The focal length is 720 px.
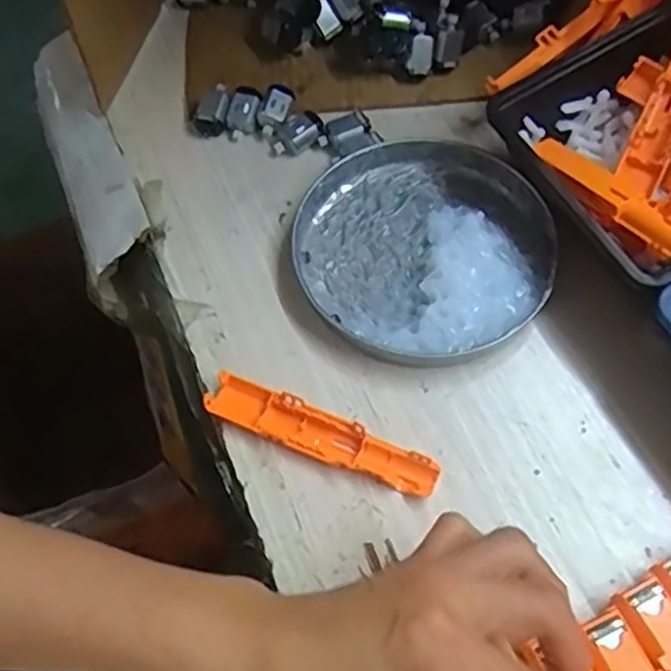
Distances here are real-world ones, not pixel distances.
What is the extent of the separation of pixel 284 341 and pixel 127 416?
2.432 feet

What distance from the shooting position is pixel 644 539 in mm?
337

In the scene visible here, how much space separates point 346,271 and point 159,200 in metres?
0.125

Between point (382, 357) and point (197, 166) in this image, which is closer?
point (382, 357)

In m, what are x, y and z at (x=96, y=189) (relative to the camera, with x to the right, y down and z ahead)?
(-0.150, -0.092, 0.449)

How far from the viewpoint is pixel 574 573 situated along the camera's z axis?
0.330 metres

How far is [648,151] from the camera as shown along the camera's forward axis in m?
0.397

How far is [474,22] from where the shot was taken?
49.0 cm

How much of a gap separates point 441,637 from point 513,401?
17.2cm

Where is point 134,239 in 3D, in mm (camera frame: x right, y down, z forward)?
(-120, -57, 426)

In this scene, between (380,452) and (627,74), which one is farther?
(627,74)

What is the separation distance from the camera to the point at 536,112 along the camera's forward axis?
416 mm

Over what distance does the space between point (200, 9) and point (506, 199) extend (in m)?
0.261

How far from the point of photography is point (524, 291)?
39.0 centimetres

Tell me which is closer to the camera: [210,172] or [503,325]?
[503,325]

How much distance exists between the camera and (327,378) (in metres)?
0.386

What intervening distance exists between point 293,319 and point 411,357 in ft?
0.233

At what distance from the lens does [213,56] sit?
48.7cm

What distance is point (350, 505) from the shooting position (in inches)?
13.84

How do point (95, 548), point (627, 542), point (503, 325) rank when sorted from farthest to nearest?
point (503, 325), point (627, 542), point (95, 548)

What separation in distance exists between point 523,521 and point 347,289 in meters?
0.157

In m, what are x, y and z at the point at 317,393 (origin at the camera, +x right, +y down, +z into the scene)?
(-0.010, 0.031, 0.383)

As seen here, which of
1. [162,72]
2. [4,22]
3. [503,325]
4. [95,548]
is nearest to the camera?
[95,548]
